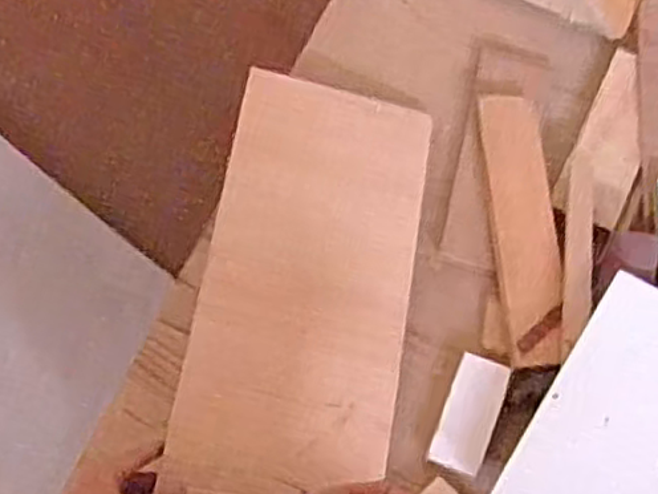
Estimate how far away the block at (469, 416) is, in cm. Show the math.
Edges: (489, 359), (449, 471)
Actual size ≈ 10.0 cm
Size in pixels = √((489 − 449)² + (471 − 359)²) = 119 px
Focal length ≈ 850 px
Depth = focal length × actual size / size in pixels = 850 × 10.0 / 119 = 71.4 cm
